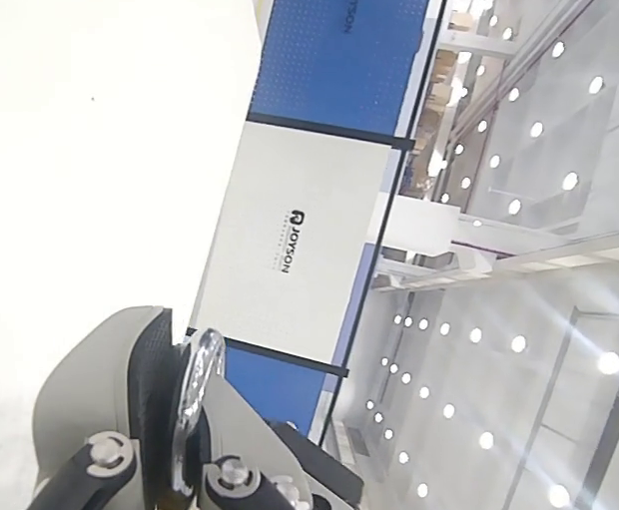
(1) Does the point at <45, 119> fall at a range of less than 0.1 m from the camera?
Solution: no
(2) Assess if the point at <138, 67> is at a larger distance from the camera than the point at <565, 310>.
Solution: no
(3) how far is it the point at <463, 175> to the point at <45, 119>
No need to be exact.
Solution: 6.8 m
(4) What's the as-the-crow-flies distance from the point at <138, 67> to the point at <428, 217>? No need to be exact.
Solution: 5.4 m
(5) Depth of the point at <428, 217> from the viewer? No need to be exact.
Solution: 5.5 m
